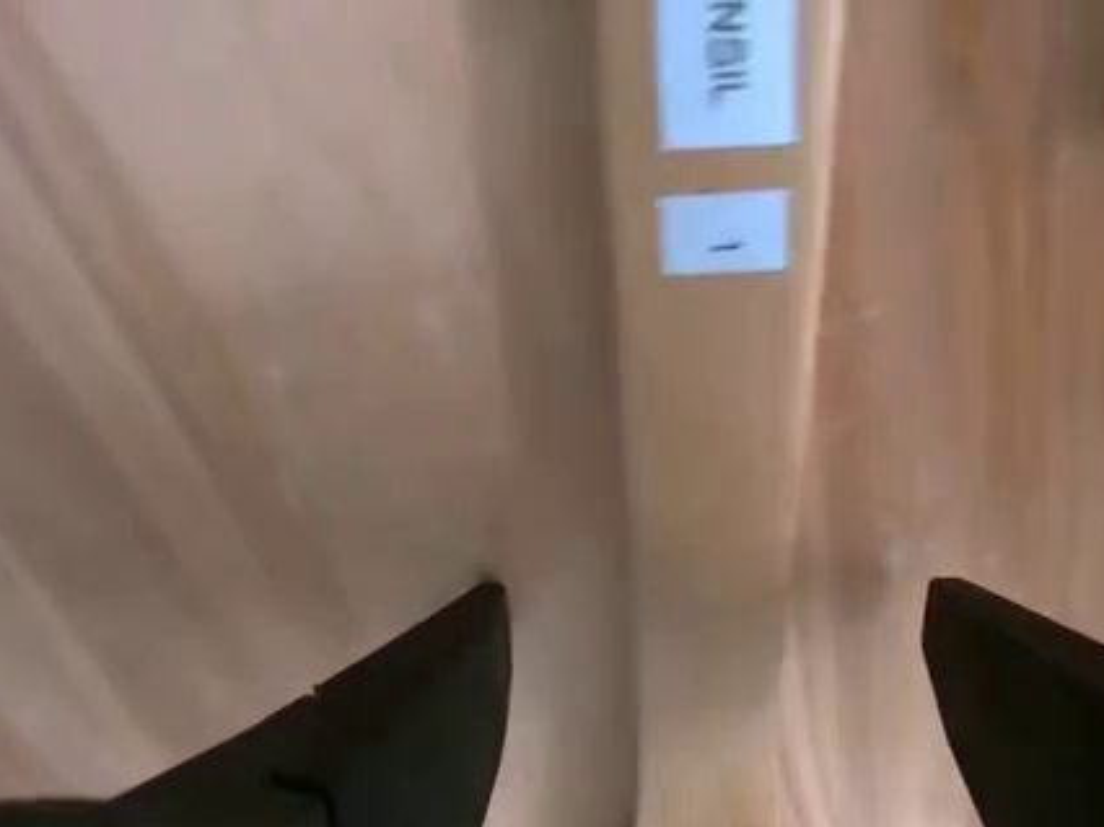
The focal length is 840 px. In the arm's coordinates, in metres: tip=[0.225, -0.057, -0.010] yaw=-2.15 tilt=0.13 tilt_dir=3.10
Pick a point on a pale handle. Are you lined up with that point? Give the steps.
Pale handle: at (703, 467)
Spot straight below the gripper: (735, 607)
Gap right in the picture ≈ -0.005 m
Gap up in the picture ≈ 0.022 m
Picture right, in the arm's axes = (cos(yaw), sin(yaw)) = (cos(-2.15), sin(-2.15)) = (-0.547, -0.837)
Picture up, in the arm's axes = (-sin(yaw), cos(yaw)) = (0.837, -0.547)
Move = gap right * picture right + gap up * picture up = -0.005 * (-0.547, -0.837) + 0.022 * (0.837, -0.547) = (0.021, -0.008) m
Target = tip + move = (0.225, -0.057) + (0.021, -0.008) = (0.246, -0.065) m
Length of the move = sqrt(0.021^2 + (-0.008)^2) = 0.022 m
Lined up (within 0.02 m)? 0.022 >= 0.02, so no
